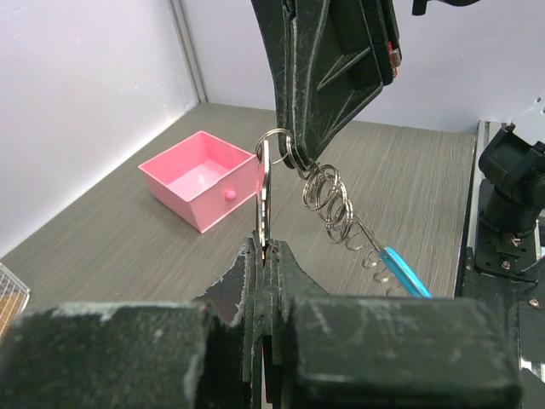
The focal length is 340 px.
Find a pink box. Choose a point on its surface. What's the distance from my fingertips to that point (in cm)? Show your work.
Where the fingertips would meet: pixel (265, 247), depth ≈ 14.9 cm
Pink box: pixel (203, 178), depth ≈ 67.2 cm
Ahead = object depth - fingertip depth = 67.2 - 14.9 = 52.3 cm
Right of the fingertips ≈ -13.8 cm
Down from the fingertips ≈ -7.4 cm
Total distance = sqrt(ahead^2 + right^2 + down^2) = sqrt(52.3^2 + (-13.8)^2 + (-7.4)^2) = 54.6 cm
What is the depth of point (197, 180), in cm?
66.9
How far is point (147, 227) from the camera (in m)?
0.59
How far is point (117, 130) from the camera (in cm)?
76.4
